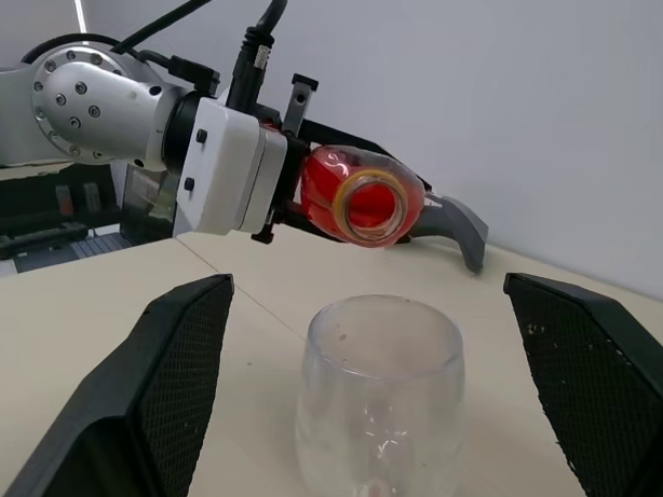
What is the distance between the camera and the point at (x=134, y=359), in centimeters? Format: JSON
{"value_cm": 6}
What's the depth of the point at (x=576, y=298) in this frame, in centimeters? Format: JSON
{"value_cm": 8}
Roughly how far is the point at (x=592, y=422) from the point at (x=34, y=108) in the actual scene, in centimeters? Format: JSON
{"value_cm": 27}
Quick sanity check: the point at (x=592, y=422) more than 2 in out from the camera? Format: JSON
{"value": true}
